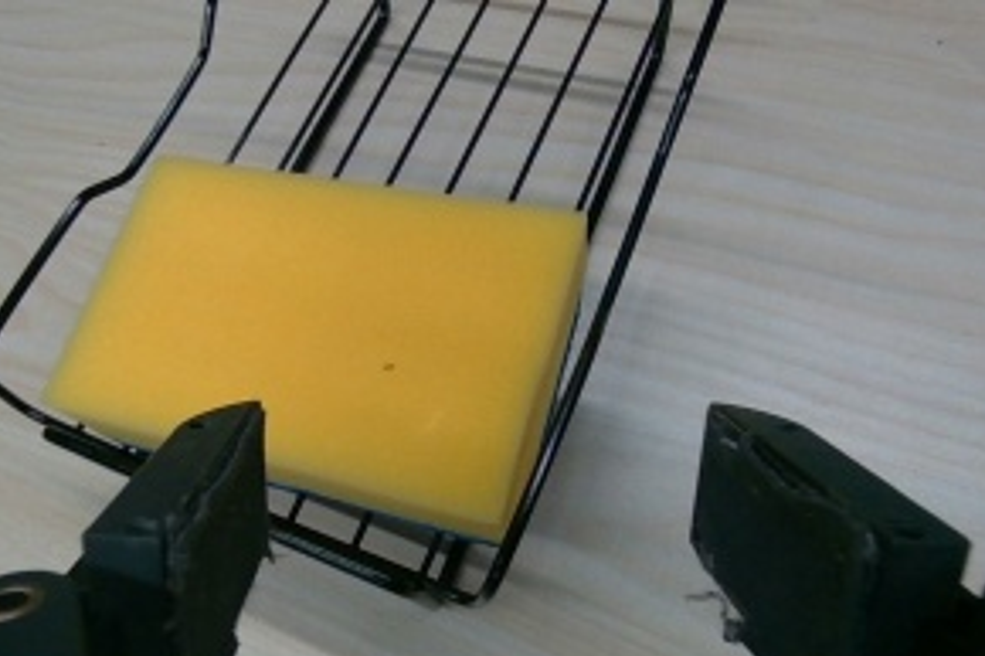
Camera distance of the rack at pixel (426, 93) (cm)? 26.7 cm.
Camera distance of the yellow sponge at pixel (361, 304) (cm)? 16.4 cm.
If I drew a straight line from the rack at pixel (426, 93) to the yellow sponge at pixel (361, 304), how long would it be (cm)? 13.9 cm.
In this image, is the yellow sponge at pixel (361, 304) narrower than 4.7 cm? No.
